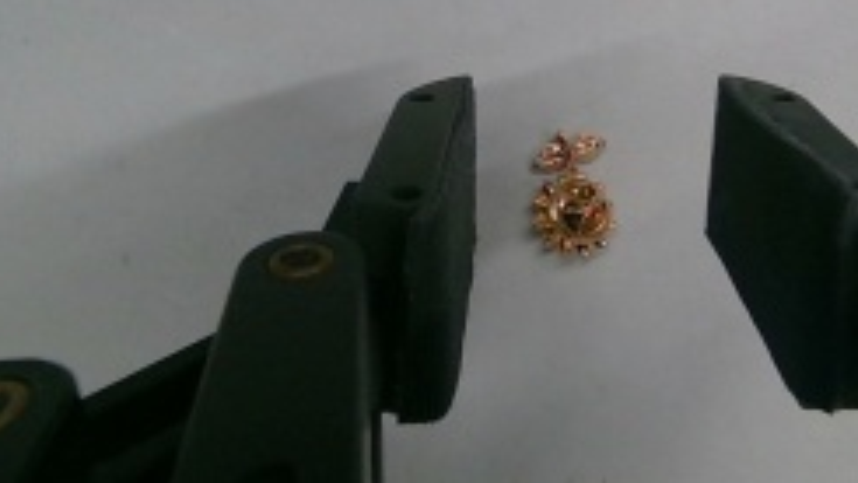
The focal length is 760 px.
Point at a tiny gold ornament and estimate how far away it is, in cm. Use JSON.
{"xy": [572, 204], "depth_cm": 13.2}
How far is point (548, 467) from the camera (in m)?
0.124
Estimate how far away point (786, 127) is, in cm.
8.9
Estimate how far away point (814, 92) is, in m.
0.156
